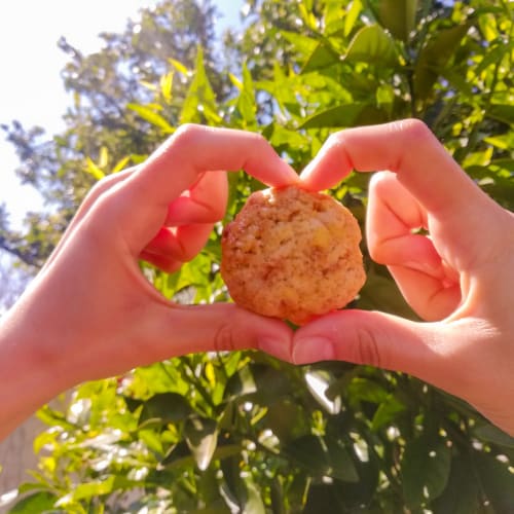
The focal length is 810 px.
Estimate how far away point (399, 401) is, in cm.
45.7
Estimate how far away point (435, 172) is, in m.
0.360
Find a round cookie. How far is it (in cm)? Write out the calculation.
Pixel: (292, 255)
Endpoints: (222, 248), (361, 261)
Size in pixels = √((361 − 222)² + (261 − 248)²) = 140 px
Real size ≈ 6.5 cm
Distance from the camera = focal length × real size / size in pixels = 810 × 6.5 / 140 = 37.6 cm
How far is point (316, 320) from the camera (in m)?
0.372
